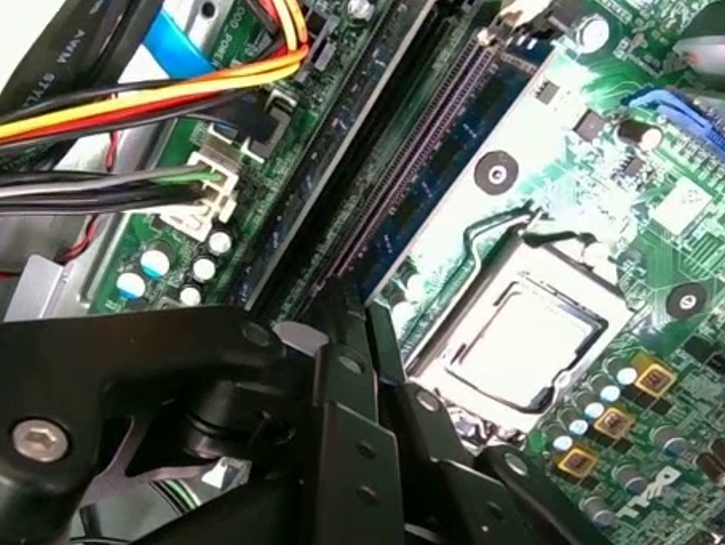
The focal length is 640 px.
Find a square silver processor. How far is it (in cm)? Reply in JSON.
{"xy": [534, 322], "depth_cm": 18.7}
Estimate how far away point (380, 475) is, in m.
0.092
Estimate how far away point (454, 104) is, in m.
0.157
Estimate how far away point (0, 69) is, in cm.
16.9
